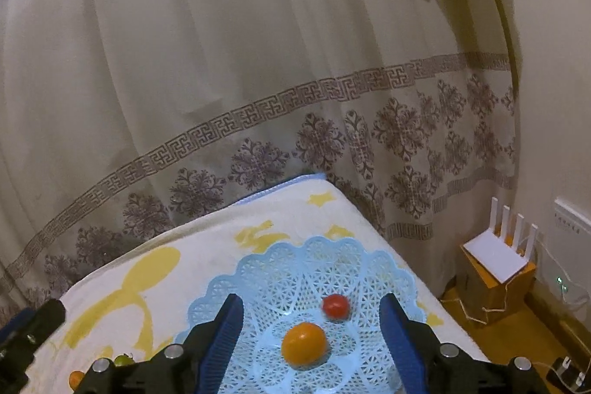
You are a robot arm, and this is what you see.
Operator: So which is further, the box or the orange fruit?
Robot: The box is further.
Operator: distance from the box at (481, 294) to the orange fruit at (304, 342)?
Robot: 806 mm or so.
Operator: Based on this photo, what's the distance between the light blue lattice basket at (355, 260) and the red tomato at (336, 305)?
Robot: About 51 mm apart.
Operator: Find the true width of the red tomato.
Robot: Approximately 27 mm.
